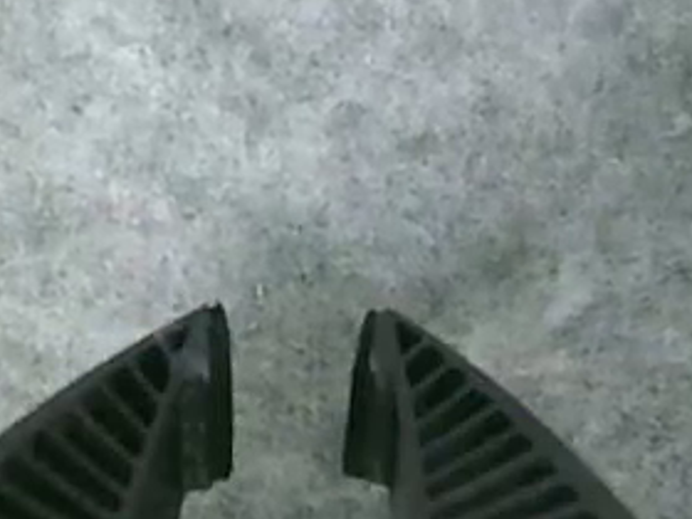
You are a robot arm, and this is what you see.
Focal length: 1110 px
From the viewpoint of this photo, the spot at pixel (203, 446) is 12 cm away.
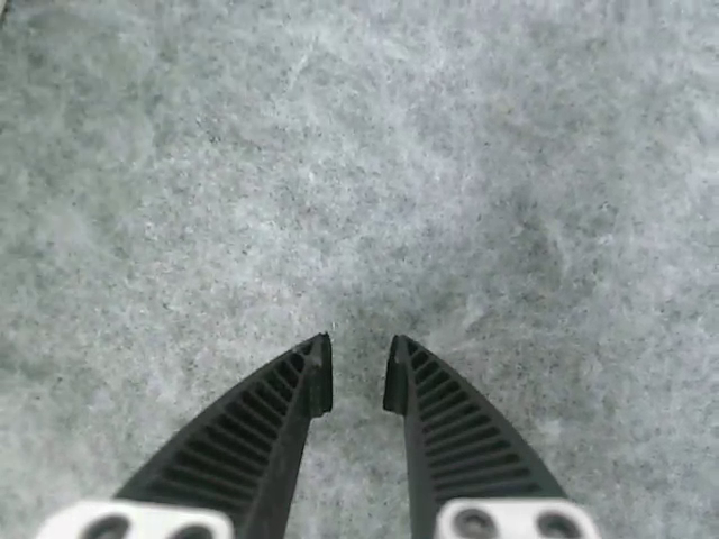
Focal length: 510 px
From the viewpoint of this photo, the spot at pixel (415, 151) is 16 cm away.
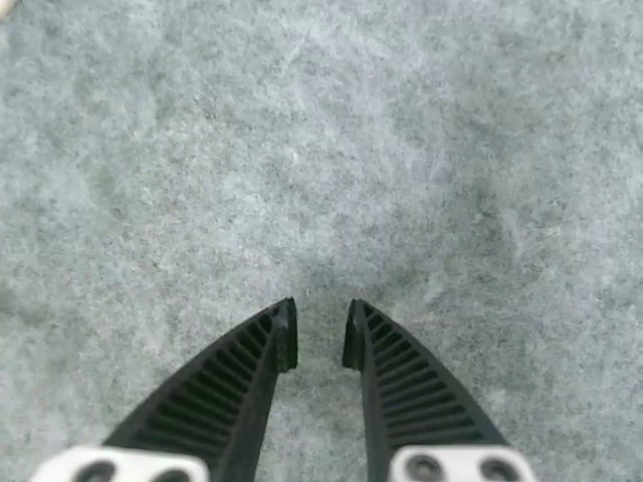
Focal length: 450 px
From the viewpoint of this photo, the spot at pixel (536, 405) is 15 cm away.
